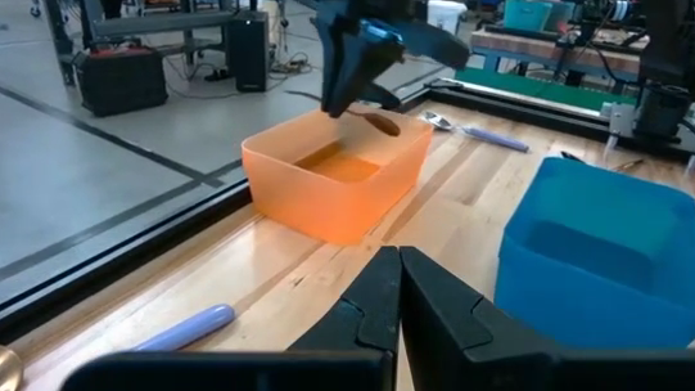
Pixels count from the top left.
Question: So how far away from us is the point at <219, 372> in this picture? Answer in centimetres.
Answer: The point at <219, 372> sits about 3.4 centimetres away.

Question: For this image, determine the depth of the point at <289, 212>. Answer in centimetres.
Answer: Roughly 38.3 centimetres.

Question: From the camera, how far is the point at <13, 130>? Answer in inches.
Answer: The depth is 100.7 inches.

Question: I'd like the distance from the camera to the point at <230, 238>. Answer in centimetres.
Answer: The depth is 36.9 centimetres.

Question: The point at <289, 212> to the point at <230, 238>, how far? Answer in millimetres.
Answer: About 56 millimetres, straight-line.

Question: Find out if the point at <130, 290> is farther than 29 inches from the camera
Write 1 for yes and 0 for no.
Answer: 0

